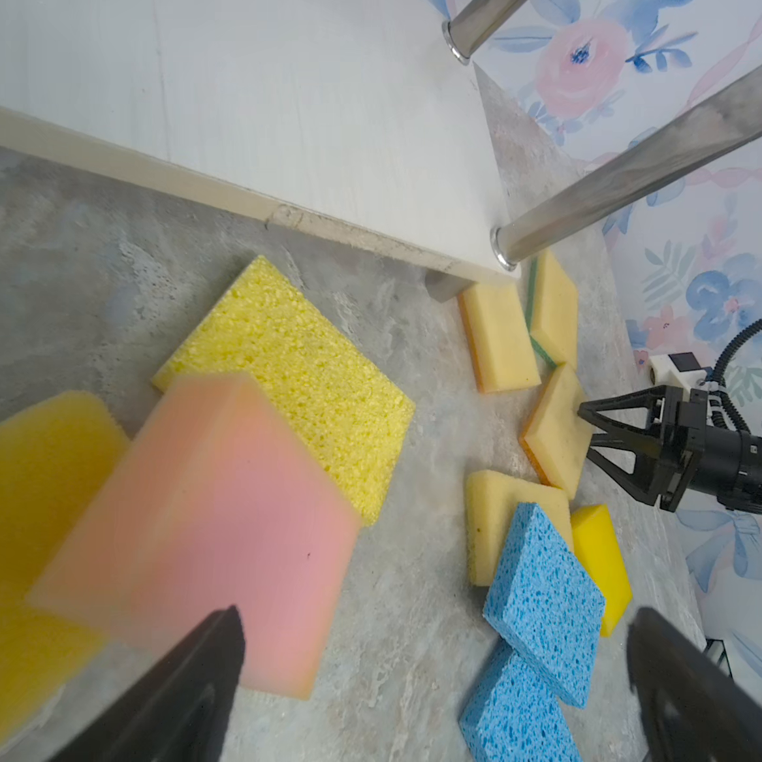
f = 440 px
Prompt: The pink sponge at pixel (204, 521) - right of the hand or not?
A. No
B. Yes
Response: A

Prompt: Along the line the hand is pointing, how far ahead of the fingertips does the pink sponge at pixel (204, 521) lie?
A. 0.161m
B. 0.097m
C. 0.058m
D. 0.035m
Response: D

